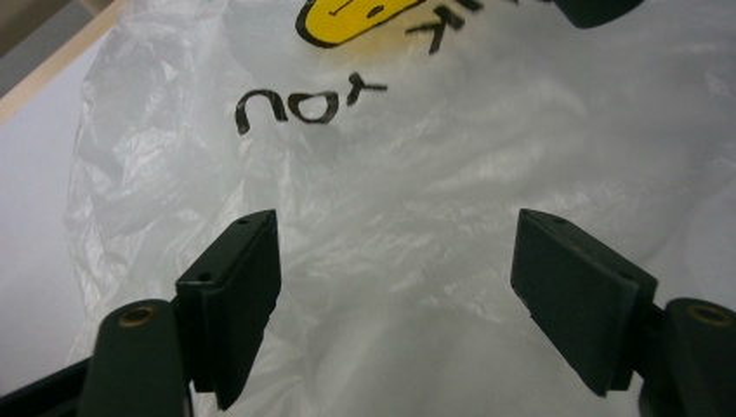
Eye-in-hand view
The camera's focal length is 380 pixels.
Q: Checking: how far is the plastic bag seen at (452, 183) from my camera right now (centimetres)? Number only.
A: 16.9
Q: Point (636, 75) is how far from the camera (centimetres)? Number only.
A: 17.0
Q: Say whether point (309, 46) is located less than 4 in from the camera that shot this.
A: No.
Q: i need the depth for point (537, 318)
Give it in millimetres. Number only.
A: 92
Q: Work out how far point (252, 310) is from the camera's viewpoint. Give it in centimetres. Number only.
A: 8.2
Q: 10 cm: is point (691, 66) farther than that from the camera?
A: Yes.
